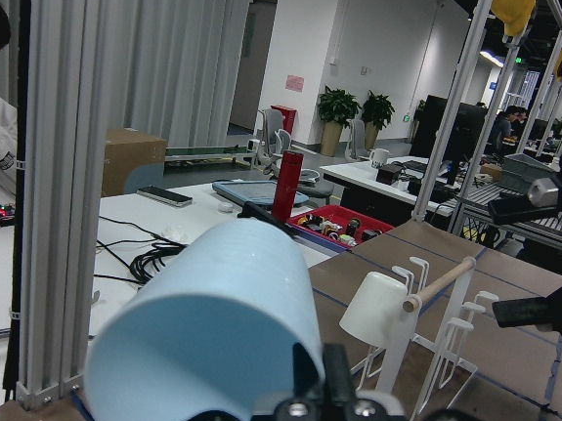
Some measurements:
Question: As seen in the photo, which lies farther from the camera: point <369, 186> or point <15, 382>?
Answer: point <369, 186>

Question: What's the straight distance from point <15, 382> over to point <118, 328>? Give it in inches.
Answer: ~16.9 inches

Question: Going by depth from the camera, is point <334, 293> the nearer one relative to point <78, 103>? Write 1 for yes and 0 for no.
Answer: 0

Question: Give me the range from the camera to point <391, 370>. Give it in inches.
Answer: ~21.7 inches

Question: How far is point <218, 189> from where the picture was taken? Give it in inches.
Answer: ~60.3 inches

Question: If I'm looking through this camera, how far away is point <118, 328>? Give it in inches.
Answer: ~5.9 inches

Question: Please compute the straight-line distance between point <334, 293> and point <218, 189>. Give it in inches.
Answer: ~30.1 inches

